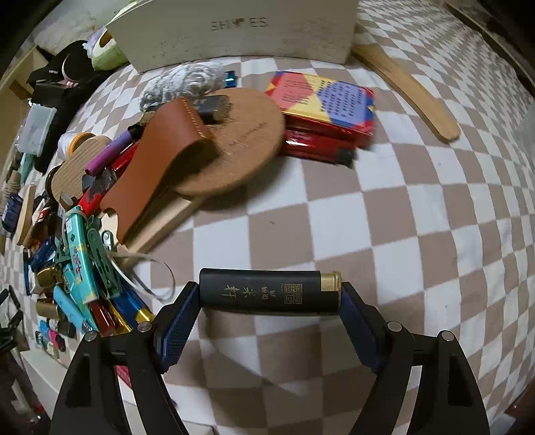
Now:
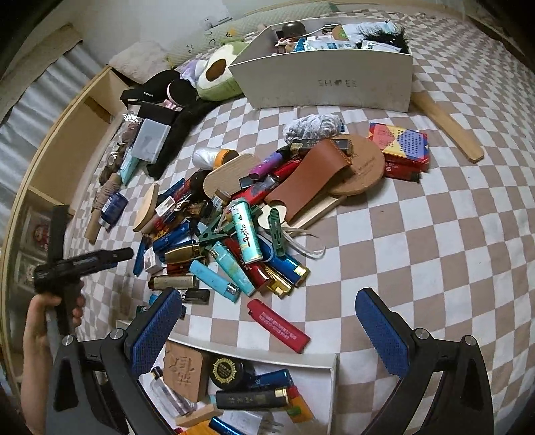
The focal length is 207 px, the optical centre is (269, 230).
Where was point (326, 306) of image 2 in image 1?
[186, 370]
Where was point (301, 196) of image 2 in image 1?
[137, 200]
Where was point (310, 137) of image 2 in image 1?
[170, 100]
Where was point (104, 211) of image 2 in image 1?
[3, 219]
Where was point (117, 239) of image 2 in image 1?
[16, 250]
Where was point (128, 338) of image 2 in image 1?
on the gripper
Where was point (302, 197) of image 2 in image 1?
[137, 202]
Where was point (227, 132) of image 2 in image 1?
[104, 107]
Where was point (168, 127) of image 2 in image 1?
[53, 110]
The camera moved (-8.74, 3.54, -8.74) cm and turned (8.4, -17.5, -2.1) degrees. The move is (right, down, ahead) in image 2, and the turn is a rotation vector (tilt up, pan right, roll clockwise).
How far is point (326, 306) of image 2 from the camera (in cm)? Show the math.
Same point in image 1: (186, 370)
Lens distortion: too large to triangulate
Depth by eye ≈ 19.7 cm
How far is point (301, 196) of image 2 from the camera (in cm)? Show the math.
Same point in image 1: (137, 200)
Lens distortion: too large to triangulate
Depth by eye ≈ 22.8 cm
